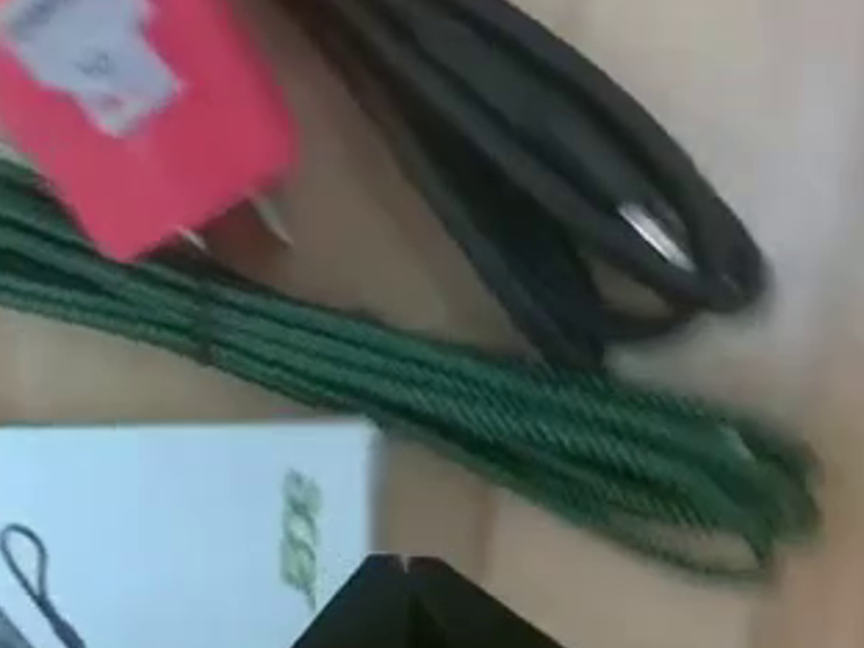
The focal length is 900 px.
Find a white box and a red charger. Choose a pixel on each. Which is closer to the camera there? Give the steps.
White box: pixel (34, 632), depth ≈ 14.5 cm
Red charger: pixel (123, 84), depth ≈ 11.5 cm
Comparison: 11.5 < 14.5
Closer: red charger
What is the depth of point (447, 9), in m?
0.13
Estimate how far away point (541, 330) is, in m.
0.13
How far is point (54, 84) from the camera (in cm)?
11.5
